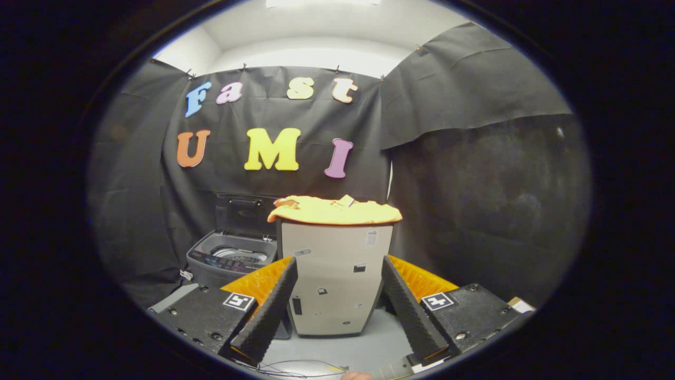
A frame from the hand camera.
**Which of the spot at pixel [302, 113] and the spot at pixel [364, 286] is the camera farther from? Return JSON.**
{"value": "spot at pixel [302, 113]"}

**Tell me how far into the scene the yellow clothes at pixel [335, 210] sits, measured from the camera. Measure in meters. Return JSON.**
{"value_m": 0.554}

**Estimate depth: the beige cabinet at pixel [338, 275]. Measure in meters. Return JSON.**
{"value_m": 0.526}

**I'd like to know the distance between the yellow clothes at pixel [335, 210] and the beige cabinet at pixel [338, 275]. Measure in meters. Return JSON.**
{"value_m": 0.264}

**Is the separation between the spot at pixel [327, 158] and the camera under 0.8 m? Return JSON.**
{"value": false}

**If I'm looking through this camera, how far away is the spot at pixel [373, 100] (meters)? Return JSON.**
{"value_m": 1.075}

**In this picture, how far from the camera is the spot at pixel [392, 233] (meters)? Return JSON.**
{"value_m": 0.531}

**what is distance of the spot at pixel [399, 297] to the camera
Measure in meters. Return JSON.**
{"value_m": 0.090}

